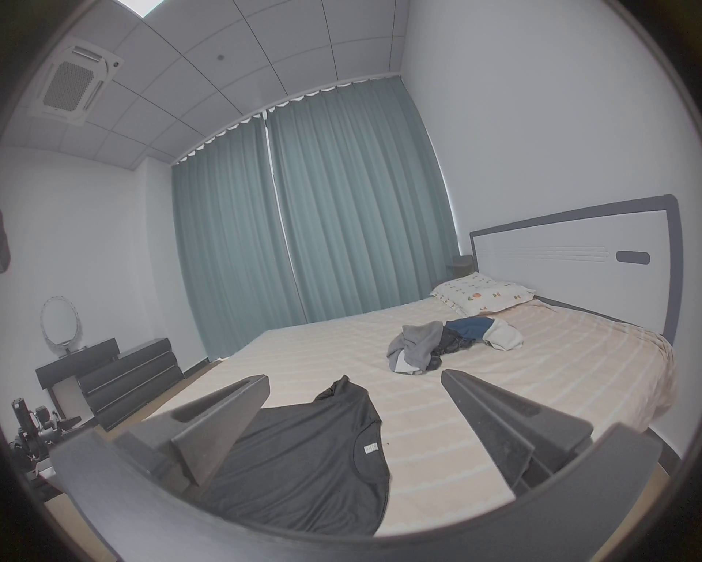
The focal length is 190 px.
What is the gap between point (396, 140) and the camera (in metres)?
1.657

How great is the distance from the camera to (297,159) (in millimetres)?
1765

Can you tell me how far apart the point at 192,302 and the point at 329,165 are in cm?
242.0

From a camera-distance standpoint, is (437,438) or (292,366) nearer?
(437,438)

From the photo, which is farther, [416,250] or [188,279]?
[188,279]

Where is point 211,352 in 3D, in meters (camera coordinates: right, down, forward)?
(-1.916, 0.977, 2.162)

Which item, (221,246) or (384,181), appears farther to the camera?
(221,246)

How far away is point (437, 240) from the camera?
1.771 m

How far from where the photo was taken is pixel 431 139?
62.05 inches

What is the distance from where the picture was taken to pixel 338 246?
6.066ft

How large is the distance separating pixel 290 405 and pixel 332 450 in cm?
25.7

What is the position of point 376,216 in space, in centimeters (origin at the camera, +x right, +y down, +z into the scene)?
(25.1, -63.0, 178.2)

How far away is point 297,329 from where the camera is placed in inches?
60.76

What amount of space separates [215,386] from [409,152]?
2422mm

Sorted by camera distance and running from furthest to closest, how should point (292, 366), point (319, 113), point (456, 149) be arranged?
point (319, 113)
point (456, 149)
point (292, 366)

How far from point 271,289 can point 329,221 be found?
938 millimetres

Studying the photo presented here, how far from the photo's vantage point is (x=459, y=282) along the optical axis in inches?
51.84

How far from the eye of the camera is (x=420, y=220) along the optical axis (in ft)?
5.763

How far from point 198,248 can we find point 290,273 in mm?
1334

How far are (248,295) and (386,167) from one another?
2.011 meters

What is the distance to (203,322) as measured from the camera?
82.93 inches

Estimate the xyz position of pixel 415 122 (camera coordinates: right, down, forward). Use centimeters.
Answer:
(69.3, -168.6, 160.0)

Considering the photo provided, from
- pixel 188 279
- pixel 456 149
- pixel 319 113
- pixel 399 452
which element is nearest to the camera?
pixel 399 452
